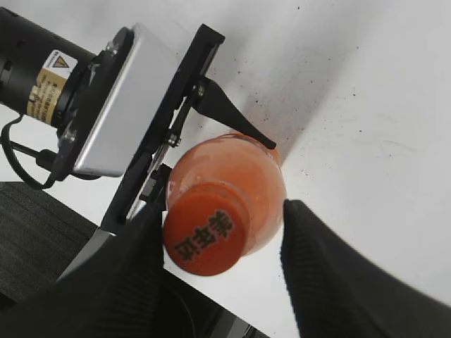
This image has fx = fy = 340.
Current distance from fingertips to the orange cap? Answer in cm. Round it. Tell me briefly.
About 1 centimetre straight-line.

